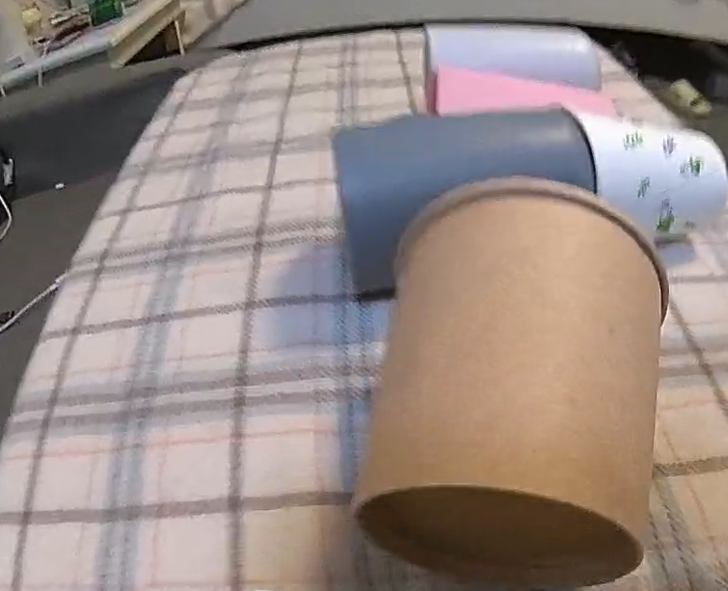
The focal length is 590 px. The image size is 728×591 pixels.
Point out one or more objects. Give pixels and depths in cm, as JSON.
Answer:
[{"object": "plaid blanket", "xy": [148, 399], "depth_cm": 23.3}, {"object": "brown paper cup", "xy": [516, 382], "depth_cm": 12.0}]

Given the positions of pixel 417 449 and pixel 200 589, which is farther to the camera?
pixel 200 589

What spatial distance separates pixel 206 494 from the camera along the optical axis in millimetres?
196

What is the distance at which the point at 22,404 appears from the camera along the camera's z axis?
0.244 m

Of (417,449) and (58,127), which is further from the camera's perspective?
(58,127)

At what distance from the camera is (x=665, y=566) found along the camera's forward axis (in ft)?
0.498

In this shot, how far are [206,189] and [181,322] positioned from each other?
12.0 centimetres

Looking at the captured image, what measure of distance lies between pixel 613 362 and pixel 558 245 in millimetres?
33

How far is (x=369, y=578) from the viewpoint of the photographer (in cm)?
16.5

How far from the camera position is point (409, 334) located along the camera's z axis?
0.144 m

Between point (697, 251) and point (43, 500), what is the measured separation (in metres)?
0.319

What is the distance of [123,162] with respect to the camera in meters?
0.868

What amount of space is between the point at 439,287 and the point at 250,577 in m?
0.108

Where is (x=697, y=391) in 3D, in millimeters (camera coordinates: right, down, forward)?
(128, 33, 201)

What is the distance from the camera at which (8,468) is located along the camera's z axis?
21.8cm

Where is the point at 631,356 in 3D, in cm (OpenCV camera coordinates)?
(6.3, 1.3, 13.1)

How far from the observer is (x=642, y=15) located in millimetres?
1381

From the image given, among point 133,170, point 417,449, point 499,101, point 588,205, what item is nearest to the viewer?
point 417,449
